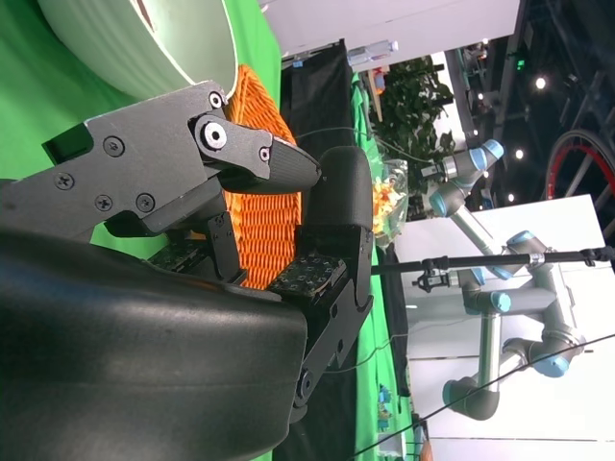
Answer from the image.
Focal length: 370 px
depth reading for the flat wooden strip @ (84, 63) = no flat wooden strip in this image
nearer to lens (point (383, 208) / point (495, 31)) = point (383, 208)
